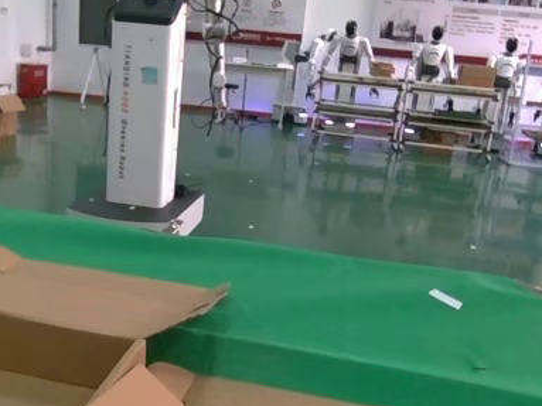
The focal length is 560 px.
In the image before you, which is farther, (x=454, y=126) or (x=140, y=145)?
(x=454, y=126)

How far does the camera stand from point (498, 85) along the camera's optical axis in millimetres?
5701

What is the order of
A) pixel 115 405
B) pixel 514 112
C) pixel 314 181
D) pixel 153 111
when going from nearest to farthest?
pixel 115 405, pixel 153 111, pixel 314 181, pixel 514 112

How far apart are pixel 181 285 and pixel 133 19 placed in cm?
197.4

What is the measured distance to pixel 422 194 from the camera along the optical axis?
14.507 feet

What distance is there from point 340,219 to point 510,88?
10.341 ft

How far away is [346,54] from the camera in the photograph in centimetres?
608.2

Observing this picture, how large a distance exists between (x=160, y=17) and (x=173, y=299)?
6.521 ft

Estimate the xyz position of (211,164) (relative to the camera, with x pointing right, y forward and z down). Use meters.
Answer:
(-0.507, 4.695, -0.323)

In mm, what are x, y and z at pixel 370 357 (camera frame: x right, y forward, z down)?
(92, 523, 145)

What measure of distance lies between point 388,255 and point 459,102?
135.30 inches

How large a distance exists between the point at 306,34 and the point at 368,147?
1632mm

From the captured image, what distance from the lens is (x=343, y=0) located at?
643.1cm

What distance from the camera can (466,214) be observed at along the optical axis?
13.108ft

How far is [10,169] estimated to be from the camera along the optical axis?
4056 mm

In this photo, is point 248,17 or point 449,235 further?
point 248,17

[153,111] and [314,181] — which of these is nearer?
[153,111]

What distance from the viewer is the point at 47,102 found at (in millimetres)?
6808

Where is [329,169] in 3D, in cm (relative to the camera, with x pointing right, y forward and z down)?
(50.1, 490.3, -29.6)

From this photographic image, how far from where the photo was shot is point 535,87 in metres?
6.001

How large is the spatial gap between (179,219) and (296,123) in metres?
4.159

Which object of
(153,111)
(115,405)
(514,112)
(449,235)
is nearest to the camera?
(115,405)

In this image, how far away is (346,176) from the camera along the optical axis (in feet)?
15.524
